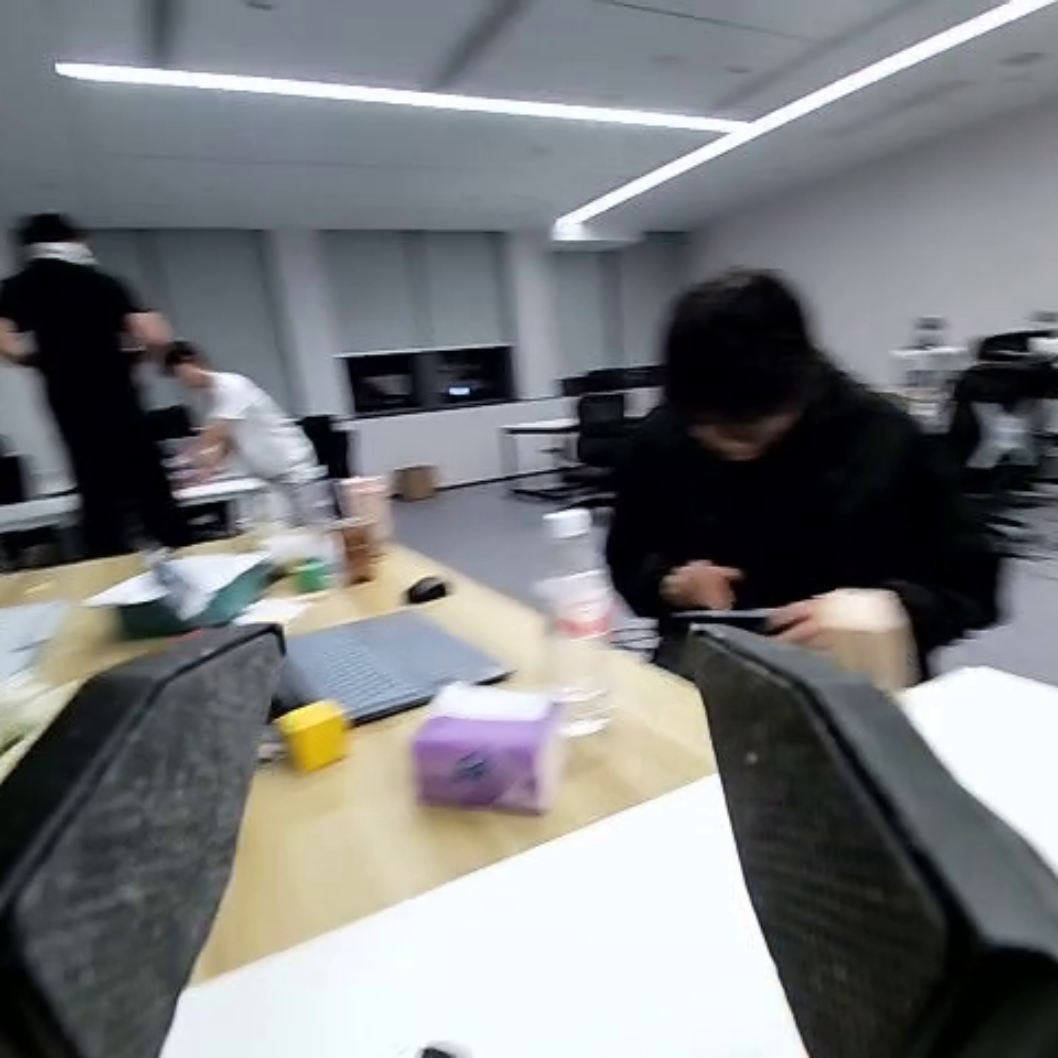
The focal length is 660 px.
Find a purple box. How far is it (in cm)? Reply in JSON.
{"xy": [474, 761], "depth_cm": 54.3}
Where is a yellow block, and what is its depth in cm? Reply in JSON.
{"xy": [311, 728], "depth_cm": 62.3}
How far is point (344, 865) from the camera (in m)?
0.503
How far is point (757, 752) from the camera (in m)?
0.077
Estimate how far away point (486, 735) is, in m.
0.541
